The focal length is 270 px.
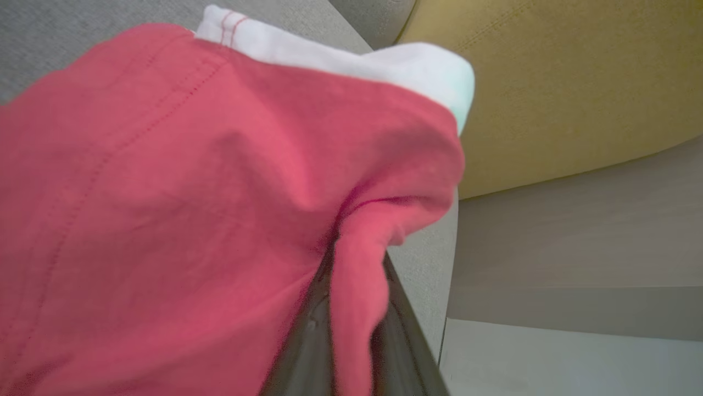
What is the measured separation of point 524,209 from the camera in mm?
468

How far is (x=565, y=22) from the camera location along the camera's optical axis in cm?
25.9

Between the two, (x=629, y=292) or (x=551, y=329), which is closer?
(x=629, y=292)

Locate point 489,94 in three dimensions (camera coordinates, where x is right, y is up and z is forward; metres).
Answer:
(0.173, 0.159, 0.338)

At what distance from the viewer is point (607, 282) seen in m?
0.34

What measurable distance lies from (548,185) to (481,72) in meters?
0.25

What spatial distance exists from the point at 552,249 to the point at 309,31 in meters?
0.44

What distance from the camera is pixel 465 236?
529 mm

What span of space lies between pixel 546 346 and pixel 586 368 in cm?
7.7

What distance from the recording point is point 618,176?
1.250 feet

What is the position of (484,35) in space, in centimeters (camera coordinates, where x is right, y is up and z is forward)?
(15.3, 21.2, 30.5)

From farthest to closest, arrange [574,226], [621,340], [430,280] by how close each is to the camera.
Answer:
[621,340]
[574,226]
[430,280]

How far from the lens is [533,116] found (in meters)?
0.34

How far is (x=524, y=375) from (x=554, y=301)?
0.24 metres

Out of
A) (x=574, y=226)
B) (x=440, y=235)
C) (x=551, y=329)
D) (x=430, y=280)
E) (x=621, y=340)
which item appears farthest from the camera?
(x=551, y=329)

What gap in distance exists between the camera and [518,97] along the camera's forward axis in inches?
12.93

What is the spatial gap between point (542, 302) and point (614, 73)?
1.107ft

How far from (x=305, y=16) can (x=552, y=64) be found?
0.876ft

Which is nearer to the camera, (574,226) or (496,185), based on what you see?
(574,226)

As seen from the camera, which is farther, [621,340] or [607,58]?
[621,340]

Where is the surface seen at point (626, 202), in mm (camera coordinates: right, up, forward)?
(382, 24, 361)

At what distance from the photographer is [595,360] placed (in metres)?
0.48

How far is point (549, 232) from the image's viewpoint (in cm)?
42.0
